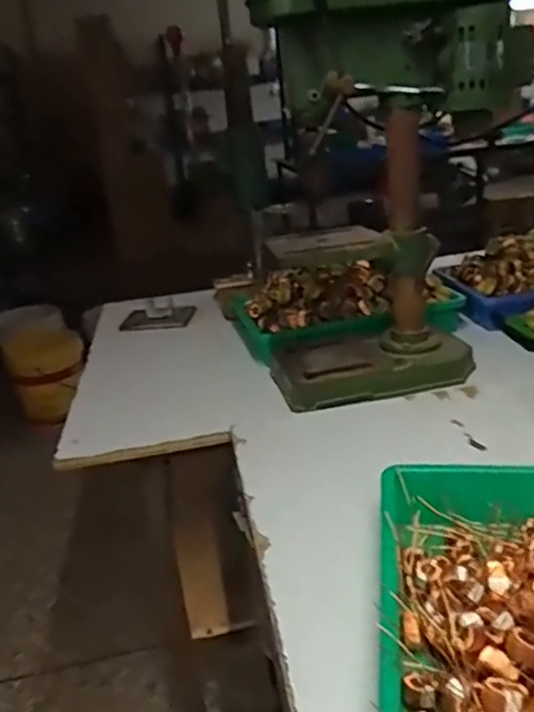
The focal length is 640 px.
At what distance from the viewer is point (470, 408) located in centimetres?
80.3

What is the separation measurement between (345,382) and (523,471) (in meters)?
0.35

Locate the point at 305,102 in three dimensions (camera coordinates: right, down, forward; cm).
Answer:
(4.8, -31.7, 79.3)

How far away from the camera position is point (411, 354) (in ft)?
2.95

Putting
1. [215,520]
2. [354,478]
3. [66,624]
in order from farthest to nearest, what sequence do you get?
1. [66,624]
2. [215,520]
3. [354,478]

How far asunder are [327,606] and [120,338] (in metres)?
0.72

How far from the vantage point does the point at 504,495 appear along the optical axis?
1.811 feet

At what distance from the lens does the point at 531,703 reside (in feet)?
1.11

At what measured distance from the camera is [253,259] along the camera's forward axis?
1.20 meters

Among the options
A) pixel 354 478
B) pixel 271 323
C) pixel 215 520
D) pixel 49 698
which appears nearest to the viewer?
pixel 354 478

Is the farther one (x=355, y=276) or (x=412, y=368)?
(x=355, y=276)

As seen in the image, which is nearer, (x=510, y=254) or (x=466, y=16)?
(x=466, y=16)

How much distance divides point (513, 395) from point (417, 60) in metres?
0.44

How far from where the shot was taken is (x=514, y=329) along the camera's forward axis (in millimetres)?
992

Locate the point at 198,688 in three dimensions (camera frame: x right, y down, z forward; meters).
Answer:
(-0.137, 0.671, 1.301)

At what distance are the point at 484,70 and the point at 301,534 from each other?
60.8 centimetres

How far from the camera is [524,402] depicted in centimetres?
79.2

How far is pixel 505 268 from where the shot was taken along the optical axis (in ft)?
3.54

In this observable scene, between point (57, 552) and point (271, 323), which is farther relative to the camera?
point (57, 552)

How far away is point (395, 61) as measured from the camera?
0.78 metres

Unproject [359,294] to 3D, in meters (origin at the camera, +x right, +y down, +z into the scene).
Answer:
(0.155, -0.103, 1.063)

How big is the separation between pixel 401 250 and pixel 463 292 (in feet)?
0.88

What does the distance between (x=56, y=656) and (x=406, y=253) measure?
1.16 m
